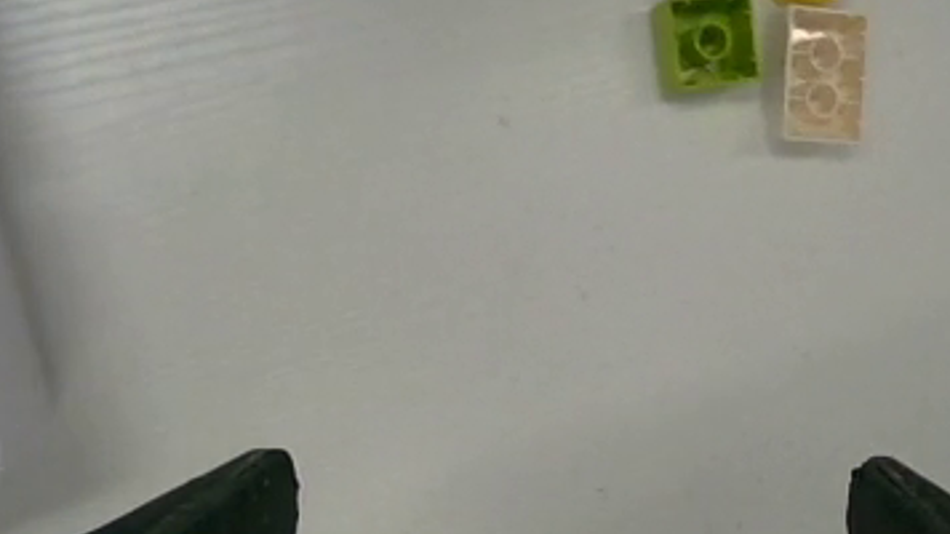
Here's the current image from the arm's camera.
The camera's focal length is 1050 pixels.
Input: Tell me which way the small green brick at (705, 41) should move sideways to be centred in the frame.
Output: left
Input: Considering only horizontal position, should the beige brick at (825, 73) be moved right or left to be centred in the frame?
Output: left
